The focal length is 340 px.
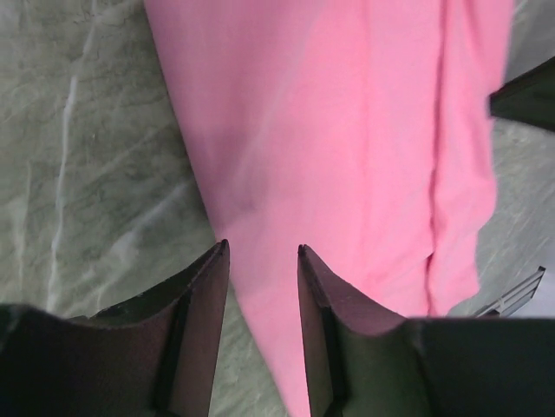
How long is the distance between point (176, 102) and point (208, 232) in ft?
0.22

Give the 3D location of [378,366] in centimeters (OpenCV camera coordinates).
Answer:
(1.3, 2.0, 4.3)

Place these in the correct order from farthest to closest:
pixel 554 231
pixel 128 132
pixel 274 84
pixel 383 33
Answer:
1. pixel 554 231
2. pixel 383 33
3. pixel 274 84
4. pixel 128 132

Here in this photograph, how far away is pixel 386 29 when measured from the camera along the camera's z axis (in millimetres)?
188

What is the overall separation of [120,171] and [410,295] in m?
0.30

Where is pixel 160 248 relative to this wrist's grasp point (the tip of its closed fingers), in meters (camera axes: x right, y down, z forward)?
(-0.051, 0.001, 0.018)

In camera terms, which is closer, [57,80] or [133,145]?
[57,80]

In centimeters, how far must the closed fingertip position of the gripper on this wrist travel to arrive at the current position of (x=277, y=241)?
5.5

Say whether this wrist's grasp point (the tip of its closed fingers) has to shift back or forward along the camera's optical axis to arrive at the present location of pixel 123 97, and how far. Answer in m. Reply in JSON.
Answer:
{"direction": "back", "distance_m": 0.018}

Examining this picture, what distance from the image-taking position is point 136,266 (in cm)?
16.4

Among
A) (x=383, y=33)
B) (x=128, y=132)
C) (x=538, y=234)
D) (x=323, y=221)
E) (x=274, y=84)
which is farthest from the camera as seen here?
(x=538, y=234)

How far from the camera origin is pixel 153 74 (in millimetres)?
134

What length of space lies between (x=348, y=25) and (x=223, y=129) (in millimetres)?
85

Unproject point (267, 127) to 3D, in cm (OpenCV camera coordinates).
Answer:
(-0.4, -4.1, 16.8)

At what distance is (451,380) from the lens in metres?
0.03

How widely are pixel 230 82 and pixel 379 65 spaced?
0.10m

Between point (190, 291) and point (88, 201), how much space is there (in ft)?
0.26

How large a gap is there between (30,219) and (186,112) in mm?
74

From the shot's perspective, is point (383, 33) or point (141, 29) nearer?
point (141, 29)

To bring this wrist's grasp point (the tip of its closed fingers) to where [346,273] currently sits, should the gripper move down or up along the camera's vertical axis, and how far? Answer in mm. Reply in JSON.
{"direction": "down", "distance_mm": 30}

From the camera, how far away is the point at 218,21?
5.42 inches

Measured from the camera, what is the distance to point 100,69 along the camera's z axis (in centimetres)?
12.3

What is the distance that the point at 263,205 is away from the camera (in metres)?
0.19

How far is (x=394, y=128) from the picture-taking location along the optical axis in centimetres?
22.6

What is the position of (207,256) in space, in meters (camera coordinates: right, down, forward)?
(-0.025, 0.017, 0.124)

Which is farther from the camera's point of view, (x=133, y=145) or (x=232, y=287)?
(x=232, y=287)

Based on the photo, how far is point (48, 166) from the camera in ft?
0.41
